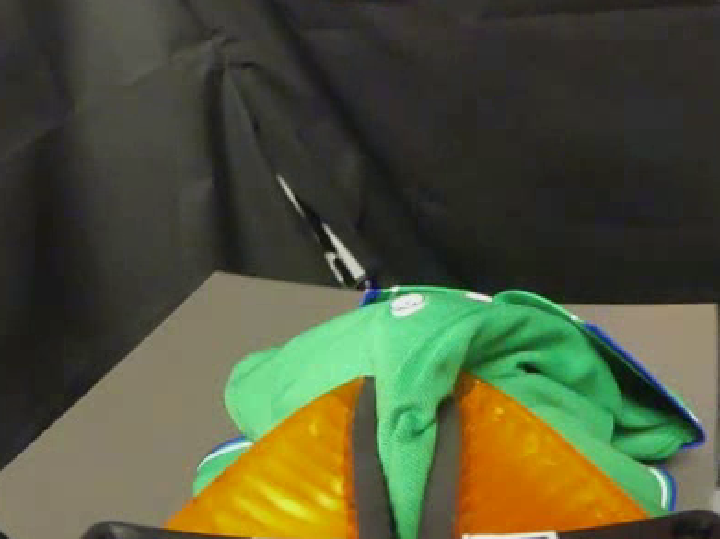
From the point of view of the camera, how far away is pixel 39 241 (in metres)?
0.744

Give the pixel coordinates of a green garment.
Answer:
(499, 363)

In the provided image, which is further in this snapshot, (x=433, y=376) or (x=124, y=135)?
(x=124, y=135)

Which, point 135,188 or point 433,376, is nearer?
point 433,376

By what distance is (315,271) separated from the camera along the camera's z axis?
115.8 centimetres

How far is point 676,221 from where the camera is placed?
2.653 feet

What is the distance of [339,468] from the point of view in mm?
109

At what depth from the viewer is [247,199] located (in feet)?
3.364

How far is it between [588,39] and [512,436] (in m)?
0.711

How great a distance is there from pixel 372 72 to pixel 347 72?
5.0 centimetres

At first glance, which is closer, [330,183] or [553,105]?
[553,105]

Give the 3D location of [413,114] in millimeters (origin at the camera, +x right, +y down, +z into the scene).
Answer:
(82, -273, 887)

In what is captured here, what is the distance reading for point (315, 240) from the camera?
1.107 m

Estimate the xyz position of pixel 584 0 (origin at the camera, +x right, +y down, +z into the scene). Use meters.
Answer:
(0.282, -0.372, 0.626)

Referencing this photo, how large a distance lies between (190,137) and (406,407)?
877 mm

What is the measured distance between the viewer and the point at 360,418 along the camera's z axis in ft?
0.415

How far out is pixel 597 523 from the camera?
3.37 inches

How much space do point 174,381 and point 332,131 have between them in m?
0.665
